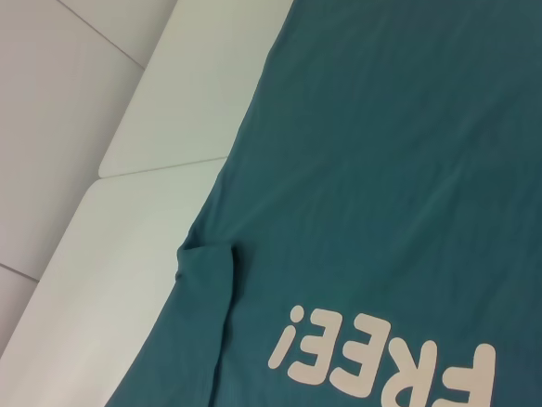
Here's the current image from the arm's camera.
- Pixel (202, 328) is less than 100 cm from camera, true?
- Yes
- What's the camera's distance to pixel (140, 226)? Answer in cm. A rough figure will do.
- The camera is 69 cm from pixel (140, 226).
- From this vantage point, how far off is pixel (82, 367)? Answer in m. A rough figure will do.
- The camera is 0.62 m from pixel (82, 367).
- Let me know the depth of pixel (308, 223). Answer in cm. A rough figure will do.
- About 48 cm.
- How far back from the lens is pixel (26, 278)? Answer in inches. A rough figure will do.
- Roughly 34 in.
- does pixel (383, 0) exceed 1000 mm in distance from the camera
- No
